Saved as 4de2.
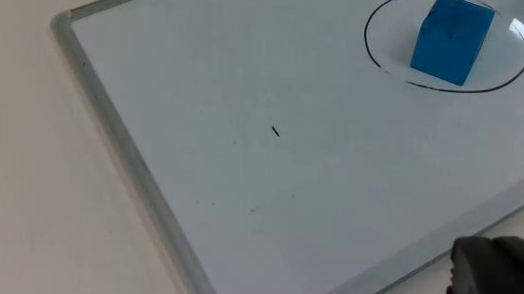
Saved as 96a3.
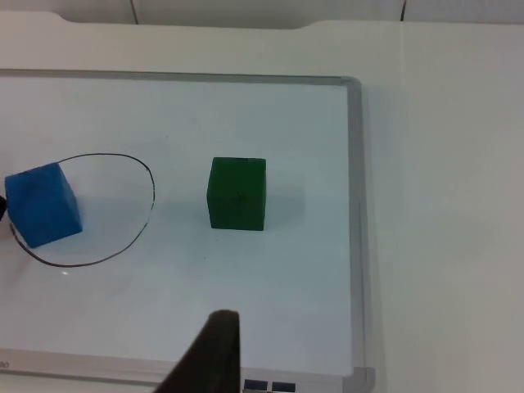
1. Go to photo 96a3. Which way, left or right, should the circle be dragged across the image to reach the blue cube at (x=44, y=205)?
left
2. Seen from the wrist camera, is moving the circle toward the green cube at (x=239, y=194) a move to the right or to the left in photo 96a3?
right
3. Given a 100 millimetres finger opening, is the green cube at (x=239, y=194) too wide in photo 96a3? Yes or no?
no
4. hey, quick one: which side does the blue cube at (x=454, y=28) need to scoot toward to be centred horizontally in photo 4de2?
left
